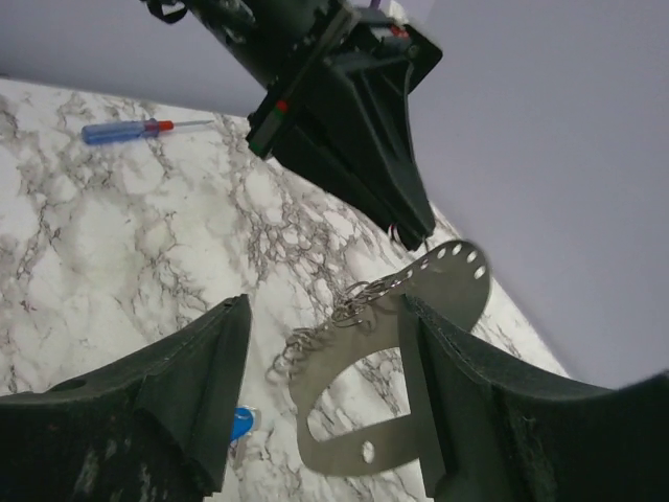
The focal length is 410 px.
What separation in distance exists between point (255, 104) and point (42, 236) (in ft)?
1.60

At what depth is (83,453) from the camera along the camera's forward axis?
5.5 cm

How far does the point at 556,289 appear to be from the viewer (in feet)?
2.04

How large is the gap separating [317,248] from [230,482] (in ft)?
1.00

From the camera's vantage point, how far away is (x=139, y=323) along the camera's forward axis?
369 mm

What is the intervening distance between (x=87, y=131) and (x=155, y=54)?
213 mm

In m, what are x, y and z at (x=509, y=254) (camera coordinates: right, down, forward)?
(0.287, 0.001, 0.683)

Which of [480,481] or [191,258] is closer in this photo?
[480,481]

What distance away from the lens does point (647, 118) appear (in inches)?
20.31

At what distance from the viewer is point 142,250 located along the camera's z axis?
1.400 feet

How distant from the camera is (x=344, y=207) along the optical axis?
0.65m

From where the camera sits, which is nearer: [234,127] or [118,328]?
[118,328]

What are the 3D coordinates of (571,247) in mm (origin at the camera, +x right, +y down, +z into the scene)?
(345, -10, 601)

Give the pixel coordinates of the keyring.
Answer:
(350, 303)

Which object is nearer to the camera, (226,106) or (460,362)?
(460,362)

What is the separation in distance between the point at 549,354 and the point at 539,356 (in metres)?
0.03

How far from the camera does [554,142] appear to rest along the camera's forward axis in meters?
0.61

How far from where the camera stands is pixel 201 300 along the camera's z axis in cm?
41.5
